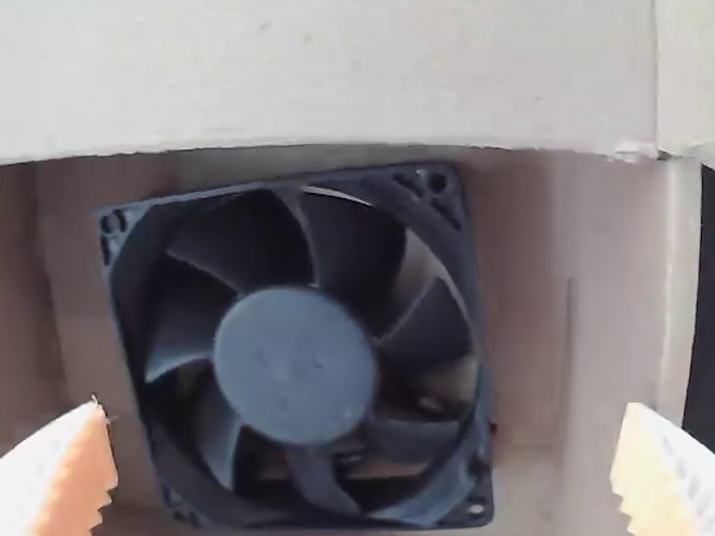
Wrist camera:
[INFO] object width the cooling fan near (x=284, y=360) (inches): 3.6
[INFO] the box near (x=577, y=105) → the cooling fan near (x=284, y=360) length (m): 0.104
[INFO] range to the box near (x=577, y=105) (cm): 9.2
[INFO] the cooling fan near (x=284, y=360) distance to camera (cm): 17.5
